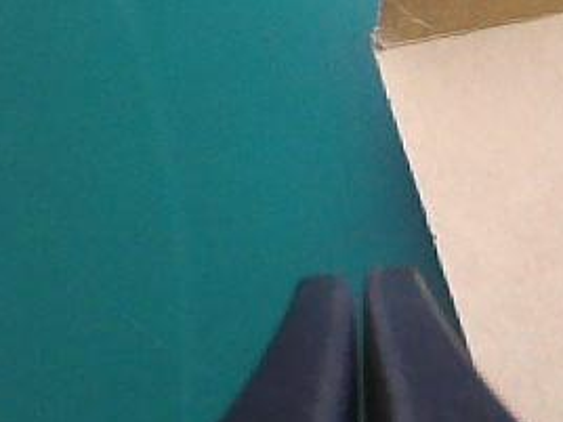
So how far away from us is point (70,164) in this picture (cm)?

50.2 cm

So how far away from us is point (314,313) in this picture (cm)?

10.7 cm

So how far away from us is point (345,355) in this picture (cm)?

9.9 cm

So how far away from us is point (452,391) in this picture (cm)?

9.1 cm

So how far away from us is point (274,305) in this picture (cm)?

44.4 cm

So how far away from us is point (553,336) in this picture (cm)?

38.4 cm

